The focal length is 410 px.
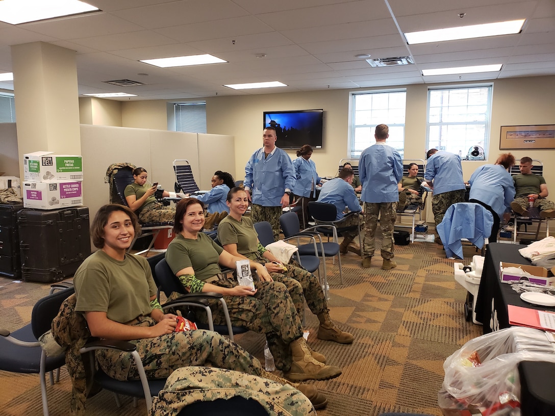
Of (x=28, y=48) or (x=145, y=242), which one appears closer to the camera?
(x=28, y=48)

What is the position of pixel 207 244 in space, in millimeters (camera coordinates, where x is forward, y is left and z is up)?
(2676, 450, -236)

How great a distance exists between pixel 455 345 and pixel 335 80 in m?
5.39

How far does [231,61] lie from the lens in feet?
18.8

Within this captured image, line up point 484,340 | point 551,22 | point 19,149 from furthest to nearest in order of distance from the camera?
point 19,149 → point 551,22 → point 484,340

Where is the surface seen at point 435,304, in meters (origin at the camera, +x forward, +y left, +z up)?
(3.78, -1.44, -0.88)

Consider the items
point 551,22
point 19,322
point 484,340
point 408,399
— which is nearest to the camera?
point 484,340

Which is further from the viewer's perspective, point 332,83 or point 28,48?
point 332,83

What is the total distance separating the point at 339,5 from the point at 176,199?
11.8ft

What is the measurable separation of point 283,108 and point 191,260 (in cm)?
678

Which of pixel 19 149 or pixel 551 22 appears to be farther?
pixel 19 149

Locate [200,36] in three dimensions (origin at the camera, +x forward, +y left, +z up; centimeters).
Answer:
(442, 82, 183)

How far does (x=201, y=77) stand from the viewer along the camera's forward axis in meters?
6.92

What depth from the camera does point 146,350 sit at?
1755 mm

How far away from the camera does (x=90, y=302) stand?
1.74 meters

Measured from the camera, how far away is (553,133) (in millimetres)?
6906

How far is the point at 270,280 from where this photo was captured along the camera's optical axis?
2.67 m

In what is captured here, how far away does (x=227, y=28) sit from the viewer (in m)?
4.14

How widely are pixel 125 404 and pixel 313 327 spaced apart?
1507 millimetres

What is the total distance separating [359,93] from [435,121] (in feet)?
5.16

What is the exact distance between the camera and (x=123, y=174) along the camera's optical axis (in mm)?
5207

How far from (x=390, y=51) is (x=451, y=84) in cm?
296

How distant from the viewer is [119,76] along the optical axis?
22.1 ft
